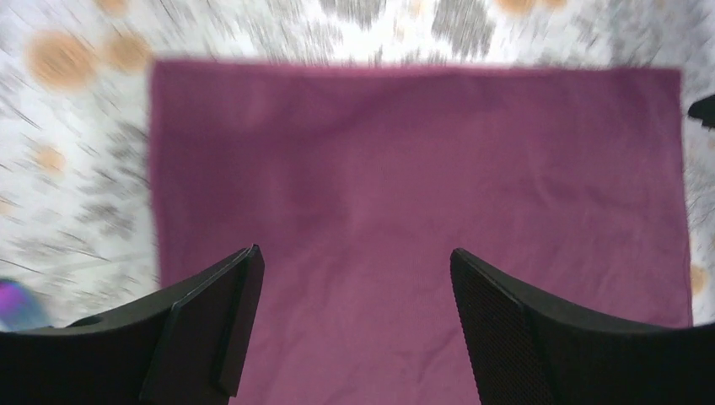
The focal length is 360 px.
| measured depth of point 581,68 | 332mm |
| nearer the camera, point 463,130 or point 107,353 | Point 107,353 |
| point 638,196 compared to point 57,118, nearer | Point 57,118 |
